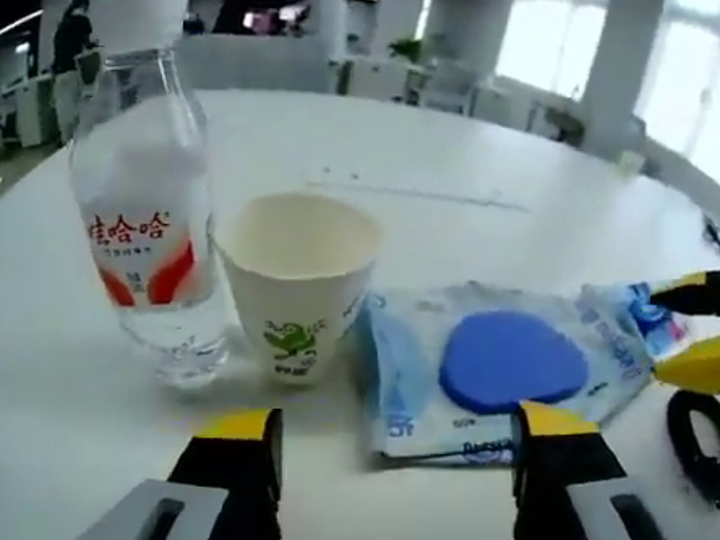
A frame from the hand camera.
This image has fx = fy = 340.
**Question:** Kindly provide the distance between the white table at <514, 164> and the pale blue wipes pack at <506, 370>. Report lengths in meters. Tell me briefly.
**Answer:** They're about 0.535 m apart.

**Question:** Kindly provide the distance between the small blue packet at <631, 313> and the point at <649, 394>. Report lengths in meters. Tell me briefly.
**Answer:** They're about 0.072 m apart.

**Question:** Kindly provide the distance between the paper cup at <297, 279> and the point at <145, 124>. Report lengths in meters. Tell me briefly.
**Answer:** They're about 0.077 m apart.

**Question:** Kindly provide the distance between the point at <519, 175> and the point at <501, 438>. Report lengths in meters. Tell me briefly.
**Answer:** They're about 0.510 m apart.

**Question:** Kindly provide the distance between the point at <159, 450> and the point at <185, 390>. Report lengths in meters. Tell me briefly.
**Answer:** They're about 0.038 m apart.

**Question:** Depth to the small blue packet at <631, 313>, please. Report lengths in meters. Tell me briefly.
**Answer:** It's 0.222 m away.

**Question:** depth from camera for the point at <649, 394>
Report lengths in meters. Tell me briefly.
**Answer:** It's about 0.187 m away.

